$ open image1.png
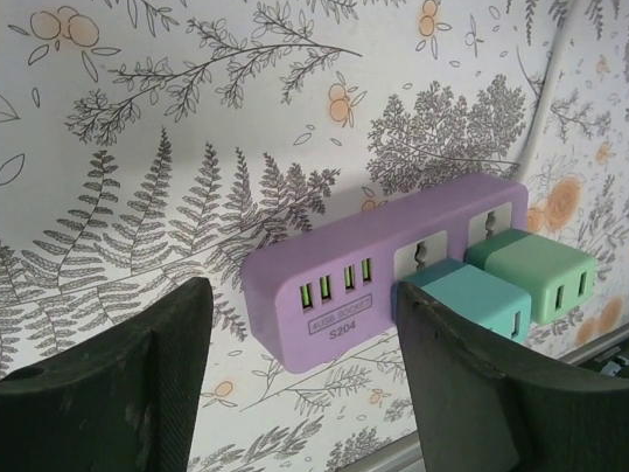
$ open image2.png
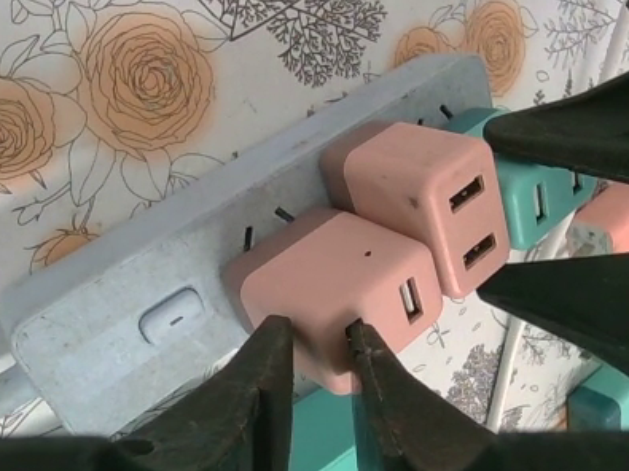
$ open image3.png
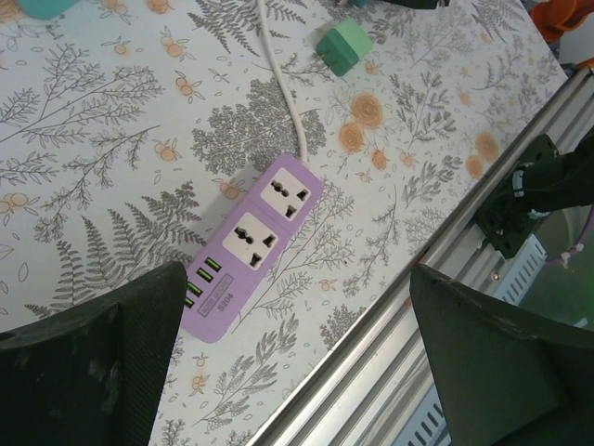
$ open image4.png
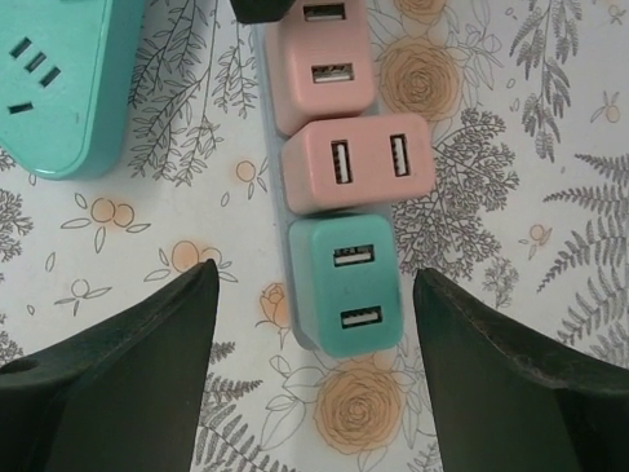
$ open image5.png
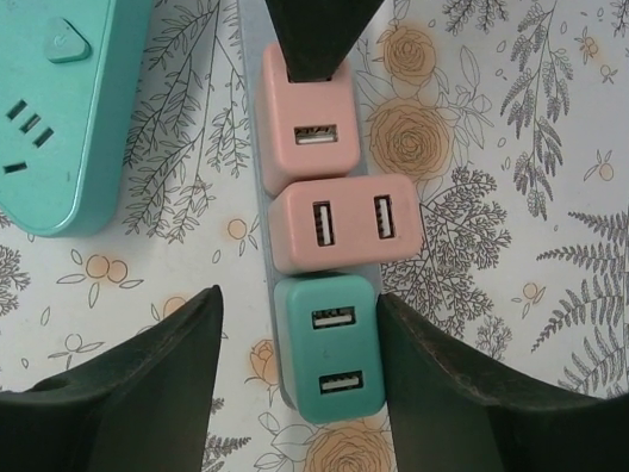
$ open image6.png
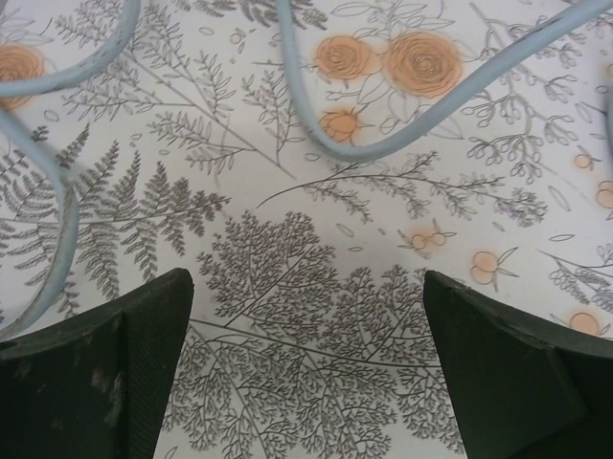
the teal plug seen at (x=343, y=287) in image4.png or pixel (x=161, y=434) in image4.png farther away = the teal plug seen at (x=343, y=287) in image4.png
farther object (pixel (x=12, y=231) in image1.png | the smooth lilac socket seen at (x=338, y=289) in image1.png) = the smooth lilac socket seen at (x=338, y=289) in image1.png
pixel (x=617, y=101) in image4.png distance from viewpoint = 249 mm
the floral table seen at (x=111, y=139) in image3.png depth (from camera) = 279 mm
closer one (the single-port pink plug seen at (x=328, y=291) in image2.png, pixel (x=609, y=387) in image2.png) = the single-port pink plug seen at (x=328, y=291) in image2.png
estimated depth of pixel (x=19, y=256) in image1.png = 151 mm
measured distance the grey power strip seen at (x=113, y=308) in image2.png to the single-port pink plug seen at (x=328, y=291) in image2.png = 56 mm
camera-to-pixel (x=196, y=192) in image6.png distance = 178 mm
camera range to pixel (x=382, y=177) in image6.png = 178 mm
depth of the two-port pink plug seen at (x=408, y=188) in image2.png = 157 mm
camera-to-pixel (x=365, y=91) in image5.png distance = 217 mm
